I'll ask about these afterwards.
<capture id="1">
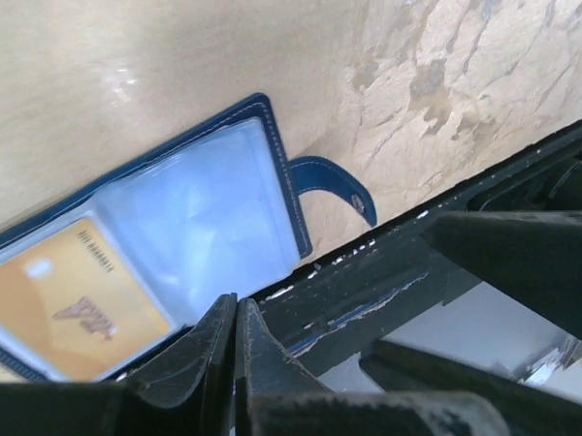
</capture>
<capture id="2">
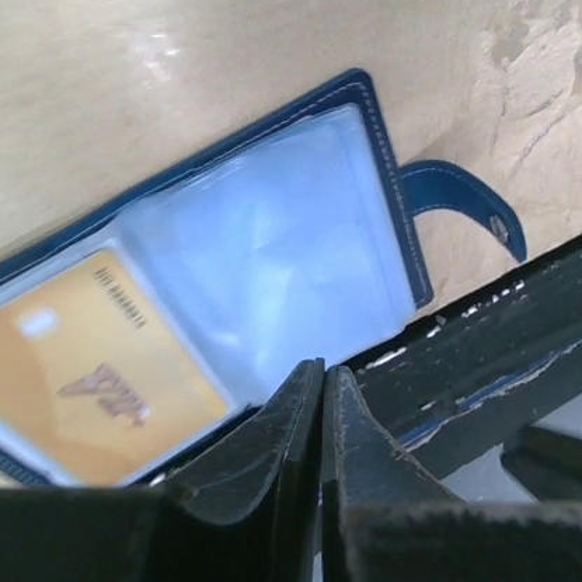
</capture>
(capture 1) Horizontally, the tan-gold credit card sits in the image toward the left.
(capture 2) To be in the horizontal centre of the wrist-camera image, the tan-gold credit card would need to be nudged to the right.
